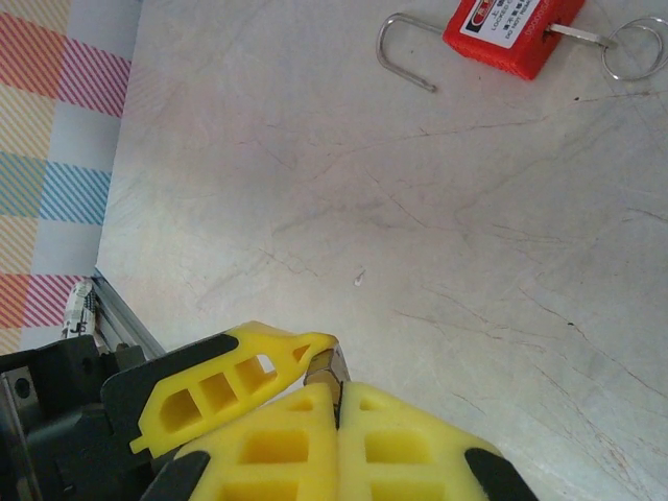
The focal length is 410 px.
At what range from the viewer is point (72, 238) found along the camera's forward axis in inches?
25.14

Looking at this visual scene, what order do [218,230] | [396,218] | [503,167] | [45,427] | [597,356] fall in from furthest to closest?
[218,230] → [396,218] → [503,167] → [597,356] → [45,427]

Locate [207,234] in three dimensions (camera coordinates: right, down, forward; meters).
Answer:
(-0.115, -0.017, 0.388)

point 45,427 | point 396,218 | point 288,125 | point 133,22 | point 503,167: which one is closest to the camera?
point 45,427

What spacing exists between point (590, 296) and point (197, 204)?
34.4cm

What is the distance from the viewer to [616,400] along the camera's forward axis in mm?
155

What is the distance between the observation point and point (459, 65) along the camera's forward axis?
8.38 inches

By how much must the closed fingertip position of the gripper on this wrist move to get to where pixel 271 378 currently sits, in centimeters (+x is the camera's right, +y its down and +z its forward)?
(-2.0, 0.5, 3.7)

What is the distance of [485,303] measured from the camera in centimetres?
19.4

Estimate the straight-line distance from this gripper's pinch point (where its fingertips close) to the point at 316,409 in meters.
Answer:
0.016

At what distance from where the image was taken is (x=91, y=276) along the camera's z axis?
26.38 inches

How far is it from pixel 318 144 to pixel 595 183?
0.174 meters

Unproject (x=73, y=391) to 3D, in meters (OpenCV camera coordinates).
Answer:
(-0.084, 0.046, 0.133)

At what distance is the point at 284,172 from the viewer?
311mm

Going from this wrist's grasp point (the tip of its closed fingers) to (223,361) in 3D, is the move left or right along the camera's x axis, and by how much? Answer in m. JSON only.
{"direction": "left", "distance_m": 0.033}

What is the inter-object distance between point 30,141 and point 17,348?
31.7 cm

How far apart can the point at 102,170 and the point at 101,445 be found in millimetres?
634

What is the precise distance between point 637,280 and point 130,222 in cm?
54.0

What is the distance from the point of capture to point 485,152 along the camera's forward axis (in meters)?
0.200

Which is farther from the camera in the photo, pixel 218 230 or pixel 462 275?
pixel 218 230

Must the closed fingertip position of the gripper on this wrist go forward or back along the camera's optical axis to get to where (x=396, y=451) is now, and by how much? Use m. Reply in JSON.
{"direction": "back", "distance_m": 0.020}

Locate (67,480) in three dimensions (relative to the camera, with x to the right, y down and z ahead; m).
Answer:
(-0.069, 0.060, 0.106)

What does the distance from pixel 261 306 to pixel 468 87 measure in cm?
20.9

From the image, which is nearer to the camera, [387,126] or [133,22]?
[387,126]

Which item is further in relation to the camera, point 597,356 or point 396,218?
point 396,218

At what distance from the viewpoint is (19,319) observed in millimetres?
621

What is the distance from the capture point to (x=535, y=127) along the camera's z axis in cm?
18.4
